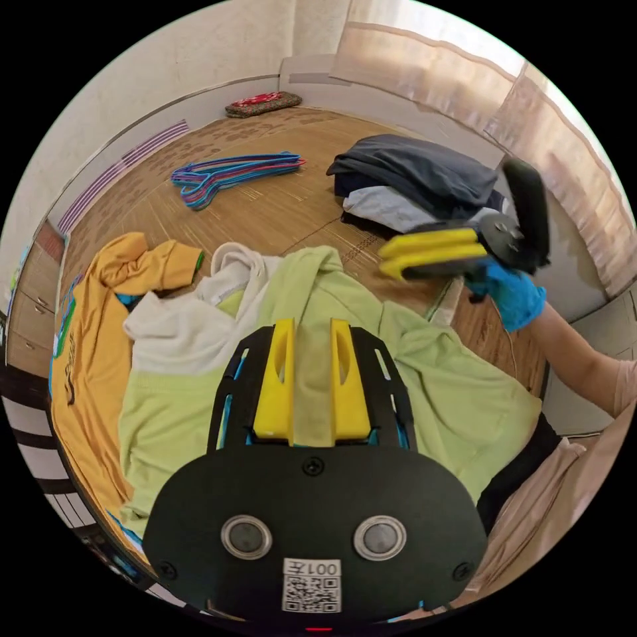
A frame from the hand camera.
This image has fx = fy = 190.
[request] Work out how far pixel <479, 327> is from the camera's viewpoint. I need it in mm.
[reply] ~993 mm.
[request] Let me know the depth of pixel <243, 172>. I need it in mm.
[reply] ~441 mm.
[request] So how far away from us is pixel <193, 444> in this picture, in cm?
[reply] ~19.1 cm.
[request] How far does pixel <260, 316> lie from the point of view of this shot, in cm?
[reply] ~26.5 cm.
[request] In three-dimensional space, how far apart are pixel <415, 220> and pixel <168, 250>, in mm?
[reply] ~510 mm.
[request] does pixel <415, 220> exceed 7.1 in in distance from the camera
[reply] Yes.
